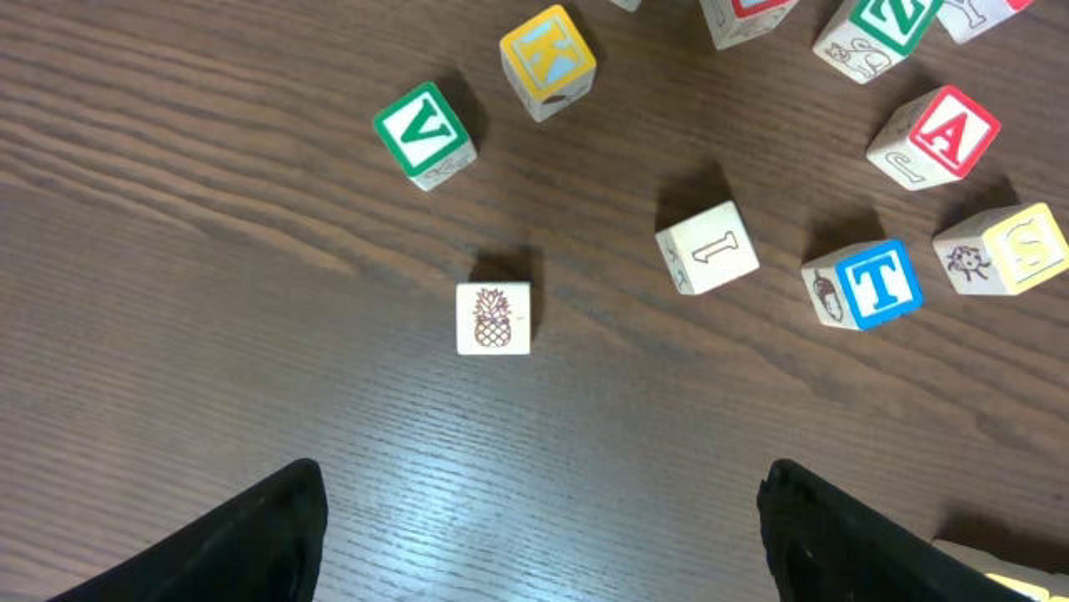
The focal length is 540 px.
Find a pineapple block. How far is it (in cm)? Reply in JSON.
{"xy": [491, 301], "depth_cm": 22.4}
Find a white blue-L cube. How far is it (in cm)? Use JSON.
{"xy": [862, 285], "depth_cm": 22.3}
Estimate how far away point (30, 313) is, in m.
0.256
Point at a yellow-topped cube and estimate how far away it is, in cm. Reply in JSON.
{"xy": [547, 57], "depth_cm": 22.1}
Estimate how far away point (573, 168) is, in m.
0.253
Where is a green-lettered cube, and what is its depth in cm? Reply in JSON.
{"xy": [421, 131], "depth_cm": 22.2}
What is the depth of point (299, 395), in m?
0.256
